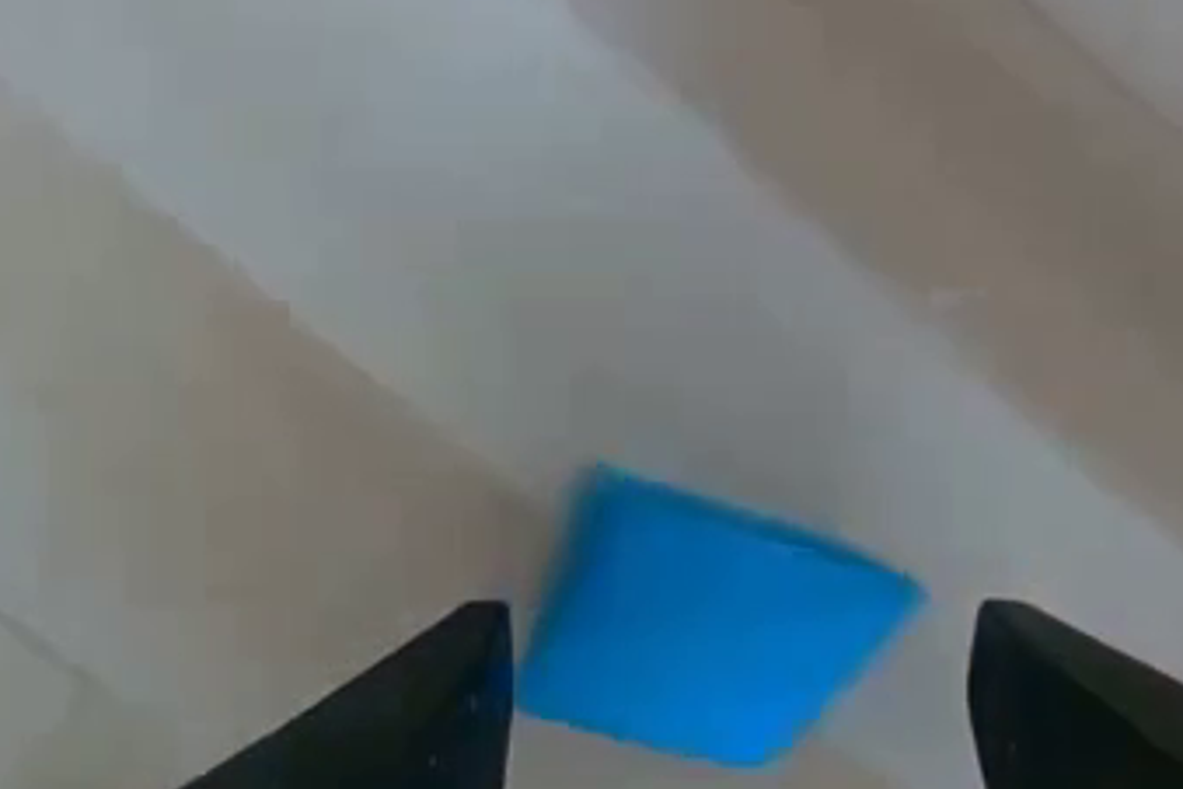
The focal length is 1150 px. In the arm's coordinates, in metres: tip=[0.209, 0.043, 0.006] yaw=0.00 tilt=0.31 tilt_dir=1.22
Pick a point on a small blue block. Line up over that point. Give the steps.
Small blue block: at (720, 626)
Where the gripper would land: (715, 616)
Offset right in the picture ≈ 0.000 m
Offset up in the picture ≈ -0.001 m
Picture right, in the arm's axes = (cos(yaw), sin(yaw)) = (cos(0.00), sin(0.00)) = (1.000, 0.000)
Picture up, in the arm's axes = (-sin(yaw), cos(yaw)) = (0.000, 1.000)
Move = offset right · picture right + offset up · picture up = 0.000 · (1.000, 0.000) + (-0.001) · (0.000, 1.000) = (0.000, -0.001) m
Goal = tip + move = (0.209, 0.043) + (0.000, -0.001) = (0.209, 0.042) m
Length of the move = √(0.000² + (-0.001)²) = 0.001 m
Lined up before moving (within 0.02 m)? 0.001 < 0.02, so yes
